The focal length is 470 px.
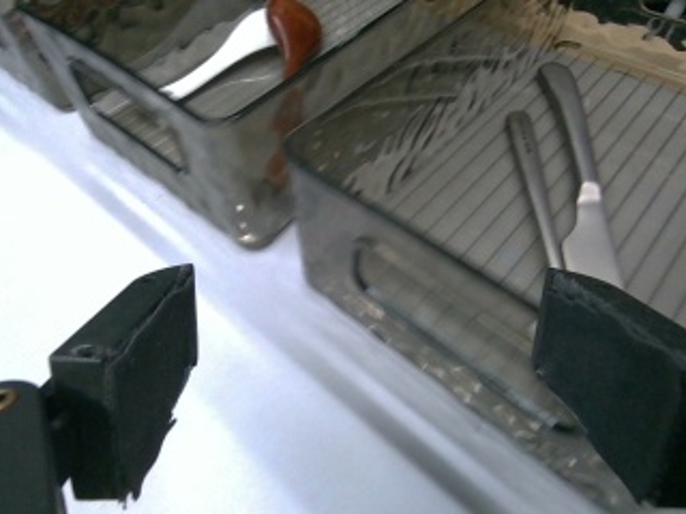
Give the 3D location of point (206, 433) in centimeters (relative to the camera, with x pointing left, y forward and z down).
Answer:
(5.1, 17.2, 6.6)

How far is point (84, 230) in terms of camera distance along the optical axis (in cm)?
22.9

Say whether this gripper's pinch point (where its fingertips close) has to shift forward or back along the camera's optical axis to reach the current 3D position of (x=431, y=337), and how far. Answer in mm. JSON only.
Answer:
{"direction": "forward", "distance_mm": 44}

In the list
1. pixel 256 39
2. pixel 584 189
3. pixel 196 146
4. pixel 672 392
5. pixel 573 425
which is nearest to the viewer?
pixel 672 392

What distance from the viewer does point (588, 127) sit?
0.866 feet

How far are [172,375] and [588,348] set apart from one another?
72 millimetres

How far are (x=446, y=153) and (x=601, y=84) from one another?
11.5 cm

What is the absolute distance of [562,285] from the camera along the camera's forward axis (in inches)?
3.50

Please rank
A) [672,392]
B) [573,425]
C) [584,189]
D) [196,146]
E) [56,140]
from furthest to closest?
[56,140] > [584,189] > [196,146] > [573,425] > [672,392]

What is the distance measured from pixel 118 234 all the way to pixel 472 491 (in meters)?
0.192

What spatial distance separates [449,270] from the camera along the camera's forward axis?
12.6 centimetres

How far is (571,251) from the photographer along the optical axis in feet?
0.701

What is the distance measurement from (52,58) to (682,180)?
1.048ft

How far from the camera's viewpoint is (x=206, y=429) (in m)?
0.172

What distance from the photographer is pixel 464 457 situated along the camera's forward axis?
0.542 feet

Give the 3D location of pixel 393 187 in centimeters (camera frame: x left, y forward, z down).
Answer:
(-2.5, 23.7, -3.5)

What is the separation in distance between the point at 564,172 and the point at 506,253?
0.063 metres

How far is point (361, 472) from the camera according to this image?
163 millimetres

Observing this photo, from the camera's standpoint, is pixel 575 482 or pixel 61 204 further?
pixel 61 204

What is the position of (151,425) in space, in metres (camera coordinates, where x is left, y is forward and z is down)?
(0.030, 0.072, 0.027)

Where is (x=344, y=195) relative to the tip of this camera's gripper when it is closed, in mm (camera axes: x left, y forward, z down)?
(3, 24, -24)

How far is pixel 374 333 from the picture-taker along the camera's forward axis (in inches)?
7.46

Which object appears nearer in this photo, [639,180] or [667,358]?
[667,358]

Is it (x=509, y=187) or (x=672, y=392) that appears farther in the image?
(x=509, y=187)

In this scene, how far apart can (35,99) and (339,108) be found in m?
0.246

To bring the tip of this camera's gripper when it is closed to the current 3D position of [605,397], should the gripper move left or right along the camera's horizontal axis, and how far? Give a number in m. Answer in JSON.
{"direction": "right", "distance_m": 0.040}

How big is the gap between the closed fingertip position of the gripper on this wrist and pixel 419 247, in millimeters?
25
